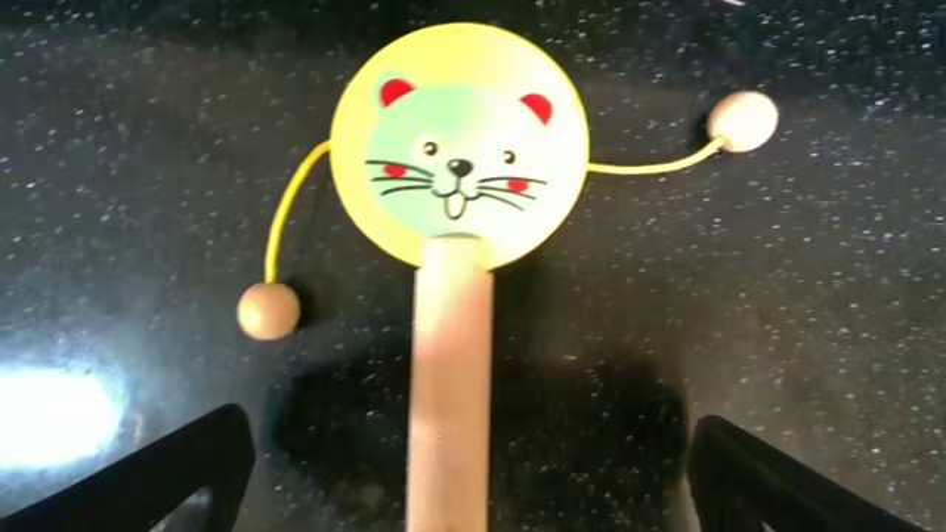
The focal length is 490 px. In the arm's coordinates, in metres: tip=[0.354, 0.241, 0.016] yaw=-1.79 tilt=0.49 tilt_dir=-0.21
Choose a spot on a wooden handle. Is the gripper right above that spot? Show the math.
Wooden handle: pixel (448, 451)
Spot straight below the gripper: (471, 419)
Error right in the image ≈ -0.004 m
Error up in the image ≈ -0.003 m
Image right, in the arm's axes = (cos(yaw), sin(yaw)) = (cos(-1.79), sin(-1.79)) = (-0.217, -0.976)
Image up, in the arm's axes = (-sin(yaw), cos(yaw)) = (0.976, -0.217)
Move = error right × image right + error up × image up = -0.004 × (-0.217, -0.976) + (-0.003) × (0.976, -0.217) = (-0.002, 0.005) m
New position = tip + move = (0.354, 0.241) + (-0.002, 0.005) = (0.352, 0.246) m
Distance to move = √((-0.002)² + 0.005²) = 0.005 m
Lined up (within 0.02 m)? 0.005 < 0.02, so yes
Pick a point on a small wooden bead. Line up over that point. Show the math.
Small wooden bead: pixel (744, 117)
Spot straight below the gripper: (471, 419)
Error right in the image ≈ 0.051 m
Error up in the image ≈ 0.062 m
Image right, in the arm's axes = (cos(yaw), sin(yaw)) = (cos(-1.79), sin(-1.79)) = (-0.217, -0.976)
Image up, in the arm's axes = (-sin(yaw), cos(yaw)) = (0.976, -0.217)
Move = error right × image right + error up × image up = 0.051 × (-0.217, -0.976) + 0.062 × (0.976, -0.217) = (0.049, -0.063) m
New position = tip + move = (0.354, 0.241) + (0.049, -0.063) = (0.403, 0.178) m
Distance to move = √(0.049² + (-0.063)²) = 0.080 m
Lined up before the move (within 0.02 m)? 0.080 ≥ 0.02, so no
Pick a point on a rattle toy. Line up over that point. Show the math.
Rattle toy: pixel (461, 164)
Spot straight below the gripper: (471, 419)
Error right in the image ≈ -0.003 m
Error up in the image ≈ 0.051 m
Image right, in the arm's axes = (cos(yaw), sin(yaw)) = (cos(-1.79), sin(-1.79)) = (-0.217, -0.976)
Image up, in the arm's axes = (-sin(yaw), cos(yaw)) = (0.976, -0.217)
Move = error right × image right + error up × image up = -0.003 × (-0.217, -0.976) + 0.051 × (0.976, -0.217) = (0.050, -0.008) m
New position = tip + move = (0.354, 0.241) + (0.050, -0.008) = (0.404, 0.233) m
Distance to move = √(0.050² + (-0.008)²) = 0.051 m
Lined up before the move (within 0.02 m)? 0.051 ≥ 0.02, so no
